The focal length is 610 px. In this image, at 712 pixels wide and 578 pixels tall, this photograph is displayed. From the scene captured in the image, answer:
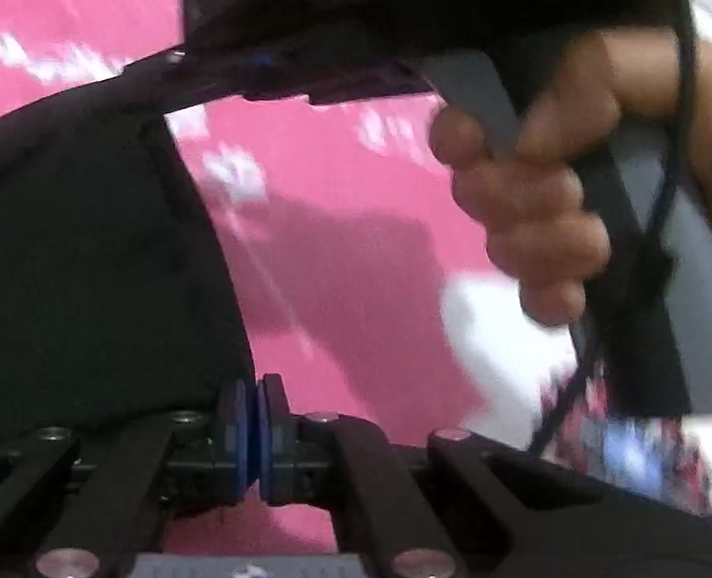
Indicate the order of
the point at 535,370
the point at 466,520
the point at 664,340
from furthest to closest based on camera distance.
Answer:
the point at 535,370, the point at 664,340, the point at 466,520

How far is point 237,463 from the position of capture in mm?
98

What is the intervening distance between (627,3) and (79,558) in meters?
0.15

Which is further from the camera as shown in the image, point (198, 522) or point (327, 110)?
point (327, 110)

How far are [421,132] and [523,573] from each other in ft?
1.24

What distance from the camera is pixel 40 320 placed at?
162 millimetres

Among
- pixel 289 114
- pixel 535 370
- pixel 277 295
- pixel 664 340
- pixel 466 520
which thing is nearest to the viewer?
pixel 466 520

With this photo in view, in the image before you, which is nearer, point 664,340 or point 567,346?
point 664,340

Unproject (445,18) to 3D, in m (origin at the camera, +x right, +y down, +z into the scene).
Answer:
(0.023, -0.061, 0.130)

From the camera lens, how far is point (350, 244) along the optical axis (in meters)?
0.28

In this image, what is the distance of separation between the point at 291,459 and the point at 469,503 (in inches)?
1.28

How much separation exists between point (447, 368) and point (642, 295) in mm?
121

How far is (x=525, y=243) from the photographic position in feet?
0.49

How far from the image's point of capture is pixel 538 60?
0.445 ft

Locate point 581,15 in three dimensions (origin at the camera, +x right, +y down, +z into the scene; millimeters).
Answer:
(57, -63, 129)

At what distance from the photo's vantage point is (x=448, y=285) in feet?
0.95

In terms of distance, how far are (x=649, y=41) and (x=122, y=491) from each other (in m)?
0.14

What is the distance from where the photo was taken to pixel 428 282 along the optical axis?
0.929ft

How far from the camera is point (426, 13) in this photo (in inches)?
5.01

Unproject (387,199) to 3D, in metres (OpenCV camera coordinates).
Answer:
(0.017, -0.047, 0.320)

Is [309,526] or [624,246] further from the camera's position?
[309,526]

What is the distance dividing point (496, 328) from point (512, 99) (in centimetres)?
16.0

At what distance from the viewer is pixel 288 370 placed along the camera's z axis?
0.21m
